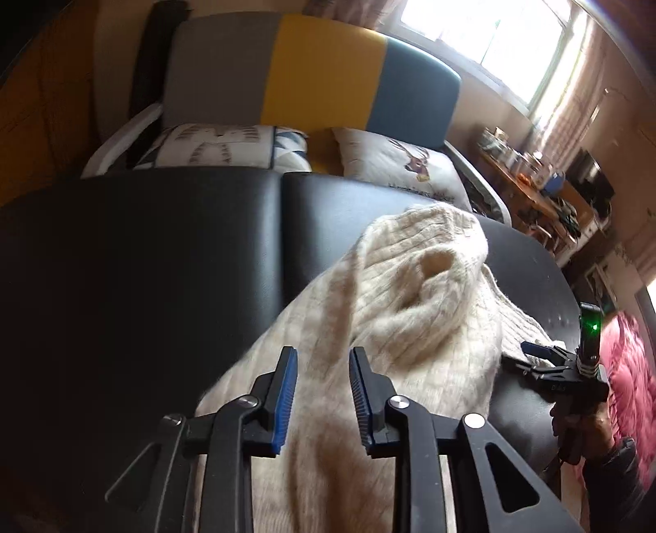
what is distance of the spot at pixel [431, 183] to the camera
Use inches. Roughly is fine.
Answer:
Approx. 30 in
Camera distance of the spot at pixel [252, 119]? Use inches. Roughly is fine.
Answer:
Approx. 28 in
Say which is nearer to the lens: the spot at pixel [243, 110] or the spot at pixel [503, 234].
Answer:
The spot at pixel [503, 234]
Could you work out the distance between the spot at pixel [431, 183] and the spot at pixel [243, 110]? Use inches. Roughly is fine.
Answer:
Approx. 27 in
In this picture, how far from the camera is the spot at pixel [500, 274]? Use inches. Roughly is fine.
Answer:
Approx. 17 in
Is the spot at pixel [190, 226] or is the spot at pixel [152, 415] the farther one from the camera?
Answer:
The spot at pixel [190, 226]
